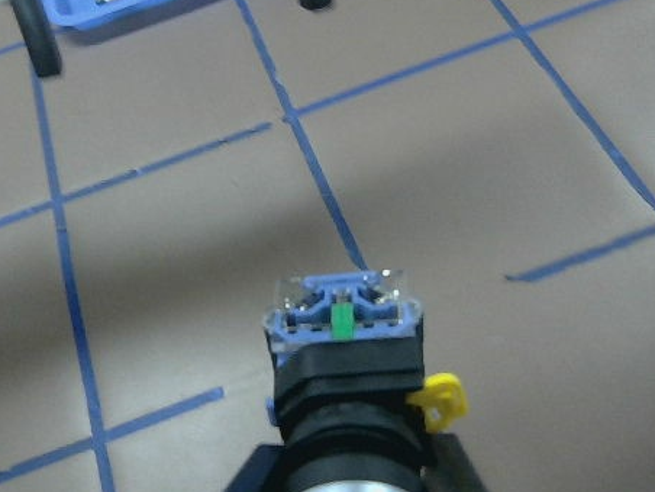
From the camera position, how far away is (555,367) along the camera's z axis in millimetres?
500

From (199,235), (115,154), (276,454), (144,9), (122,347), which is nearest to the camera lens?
(276,454)

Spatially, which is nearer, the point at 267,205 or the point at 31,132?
the point at 267,205

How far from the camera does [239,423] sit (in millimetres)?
506

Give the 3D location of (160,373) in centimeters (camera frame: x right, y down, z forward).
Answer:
(-13.3, 10.1, 53.3)

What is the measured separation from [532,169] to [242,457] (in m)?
0.337

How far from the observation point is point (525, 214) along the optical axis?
564 millimetres

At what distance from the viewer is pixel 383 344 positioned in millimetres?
153

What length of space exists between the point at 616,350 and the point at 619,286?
5.2 centimetres

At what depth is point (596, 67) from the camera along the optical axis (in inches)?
24.81

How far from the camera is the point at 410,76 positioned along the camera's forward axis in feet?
2.142

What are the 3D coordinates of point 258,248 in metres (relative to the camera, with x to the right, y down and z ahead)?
(-0.059, 0.002, 0.578)

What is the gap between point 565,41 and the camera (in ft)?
2.130

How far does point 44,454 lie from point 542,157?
0.473m

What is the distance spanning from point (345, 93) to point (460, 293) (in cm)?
23.4

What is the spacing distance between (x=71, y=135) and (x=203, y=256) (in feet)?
0.692

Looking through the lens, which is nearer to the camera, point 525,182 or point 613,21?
point 525,182

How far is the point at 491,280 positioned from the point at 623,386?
0.391ft

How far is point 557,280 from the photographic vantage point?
1.747 feet

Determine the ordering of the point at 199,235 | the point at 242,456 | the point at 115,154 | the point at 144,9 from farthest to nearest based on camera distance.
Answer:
the point at 144,9 > the point at 115,154 > the point at 199,235 > the point at 242,456

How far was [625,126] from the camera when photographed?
0.594 metres

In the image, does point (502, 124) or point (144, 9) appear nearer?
point (502, 124)

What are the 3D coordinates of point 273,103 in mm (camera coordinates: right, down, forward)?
(-53, -139, 656)
